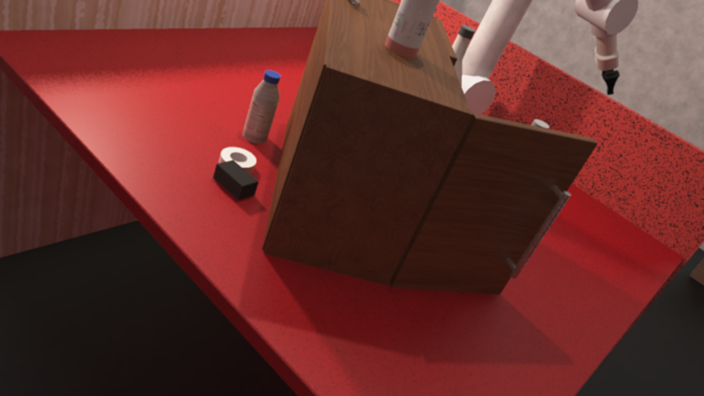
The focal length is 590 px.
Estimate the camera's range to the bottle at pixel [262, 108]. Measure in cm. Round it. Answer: Approximately 111 cm.
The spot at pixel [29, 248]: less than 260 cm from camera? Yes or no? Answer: Yes.
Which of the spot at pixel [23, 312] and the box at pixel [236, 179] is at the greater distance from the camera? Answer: The spot at pixel [23, 312] lies farther out.
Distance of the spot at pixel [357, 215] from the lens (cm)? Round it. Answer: 86 cm.
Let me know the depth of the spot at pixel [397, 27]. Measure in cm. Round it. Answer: 86 cm.
